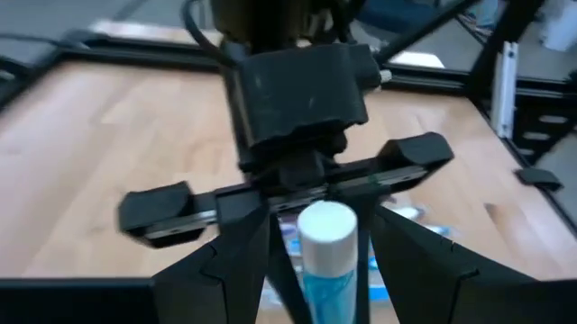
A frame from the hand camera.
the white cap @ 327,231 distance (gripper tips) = 0.7 centimetres.
